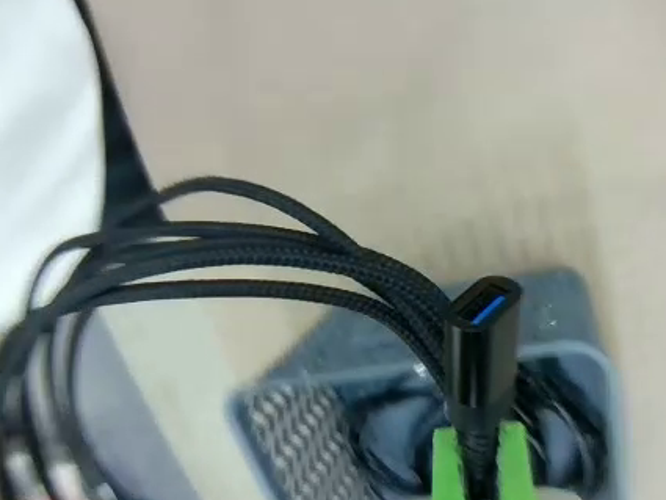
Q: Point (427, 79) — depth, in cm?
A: 34.3
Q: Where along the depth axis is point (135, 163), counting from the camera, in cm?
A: 45.3
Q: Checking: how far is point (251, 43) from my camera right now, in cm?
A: 37.5
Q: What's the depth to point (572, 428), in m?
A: 0.356
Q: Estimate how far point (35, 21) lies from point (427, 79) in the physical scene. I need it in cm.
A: 30.1
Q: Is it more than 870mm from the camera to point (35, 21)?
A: No.
